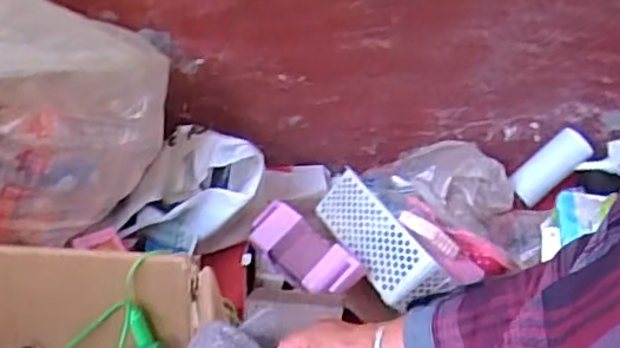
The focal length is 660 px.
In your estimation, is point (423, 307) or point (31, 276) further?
point (31, 276)

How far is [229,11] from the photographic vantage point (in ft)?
3.866

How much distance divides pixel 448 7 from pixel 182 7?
19.17 inches

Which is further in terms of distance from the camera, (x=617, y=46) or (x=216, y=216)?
(x=617, y=46)

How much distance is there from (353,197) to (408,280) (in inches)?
7.46

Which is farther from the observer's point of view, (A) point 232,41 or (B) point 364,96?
(B) point 364,96

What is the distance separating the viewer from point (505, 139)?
1.426 meters

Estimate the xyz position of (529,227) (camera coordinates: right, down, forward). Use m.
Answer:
(0.413, 0.100, 1.249)

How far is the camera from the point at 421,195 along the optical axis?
118.5 centimetres

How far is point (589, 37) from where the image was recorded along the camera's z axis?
4.243 ft

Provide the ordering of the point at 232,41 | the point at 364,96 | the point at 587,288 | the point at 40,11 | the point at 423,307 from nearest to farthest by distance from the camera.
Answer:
the point at 587,288 → the point at 423,307 → the point at 40,11 → the point at 232,41 → the point at 364,96

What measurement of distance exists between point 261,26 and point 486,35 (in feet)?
1.423

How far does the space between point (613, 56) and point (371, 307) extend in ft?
2.469

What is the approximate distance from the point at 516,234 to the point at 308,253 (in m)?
0.426

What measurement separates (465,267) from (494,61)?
0.473 meters

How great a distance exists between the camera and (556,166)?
141.3 cm

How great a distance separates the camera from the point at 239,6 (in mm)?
1177

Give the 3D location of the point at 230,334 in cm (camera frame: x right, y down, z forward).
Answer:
(-7.8, 15.7, 65.5)

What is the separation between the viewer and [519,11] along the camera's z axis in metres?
1.236

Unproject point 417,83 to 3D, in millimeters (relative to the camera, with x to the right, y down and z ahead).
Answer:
(217, -183, 1328)

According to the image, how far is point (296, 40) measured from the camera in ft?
4.018

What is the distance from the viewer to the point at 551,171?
140.7 centimetres

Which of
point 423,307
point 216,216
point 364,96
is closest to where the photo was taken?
point 423,307
